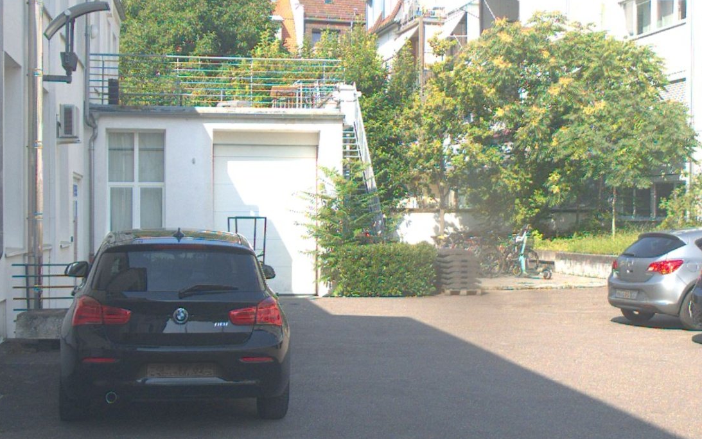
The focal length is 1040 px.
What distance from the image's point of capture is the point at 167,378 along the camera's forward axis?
736 cm

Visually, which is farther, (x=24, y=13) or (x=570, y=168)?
(x=570, y=168)

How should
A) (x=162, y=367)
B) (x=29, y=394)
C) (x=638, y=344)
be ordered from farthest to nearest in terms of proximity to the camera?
1. (x=638, y=344)
2. (x=29, y=394)
3. (x=162, y=367)

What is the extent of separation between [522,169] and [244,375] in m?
25.4

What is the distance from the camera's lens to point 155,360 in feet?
24.3

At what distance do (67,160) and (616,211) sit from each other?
1860 centimetres

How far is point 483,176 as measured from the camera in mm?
34080

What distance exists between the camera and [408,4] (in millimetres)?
52294

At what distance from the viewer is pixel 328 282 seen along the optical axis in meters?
23.8

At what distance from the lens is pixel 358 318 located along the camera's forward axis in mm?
16845

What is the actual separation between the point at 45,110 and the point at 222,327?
34.9 feet

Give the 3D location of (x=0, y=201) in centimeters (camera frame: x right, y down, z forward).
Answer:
(-405, -20, 1200)

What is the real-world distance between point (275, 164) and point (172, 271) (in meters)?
16.4

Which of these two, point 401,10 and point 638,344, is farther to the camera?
point 401,10

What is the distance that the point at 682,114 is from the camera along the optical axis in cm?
2953

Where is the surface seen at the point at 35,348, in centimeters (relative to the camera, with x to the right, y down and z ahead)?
(-361, 140, 1188)

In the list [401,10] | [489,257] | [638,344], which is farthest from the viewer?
[401,10]

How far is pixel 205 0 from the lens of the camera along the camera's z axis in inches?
2053

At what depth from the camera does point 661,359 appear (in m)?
11.9

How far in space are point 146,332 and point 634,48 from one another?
1037 inches

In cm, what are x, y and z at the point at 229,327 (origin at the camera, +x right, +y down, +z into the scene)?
(-89, 75, 757)

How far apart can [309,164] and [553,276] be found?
729cm

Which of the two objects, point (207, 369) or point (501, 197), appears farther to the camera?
point (501, 197)
